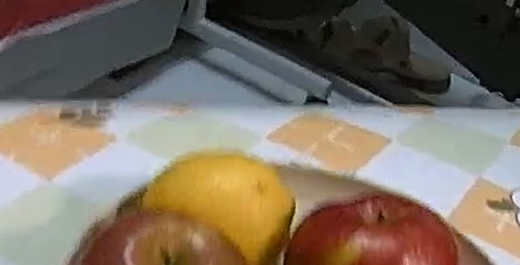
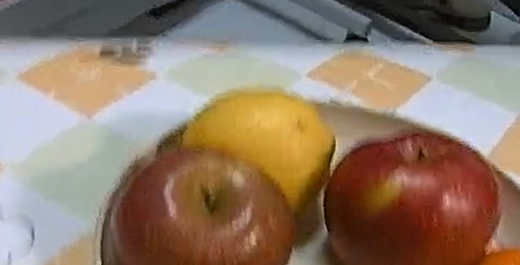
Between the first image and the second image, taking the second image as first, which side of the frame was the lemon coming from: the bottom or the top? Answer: the top
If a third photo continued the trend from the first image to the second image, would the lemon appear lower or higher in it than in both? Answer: higher
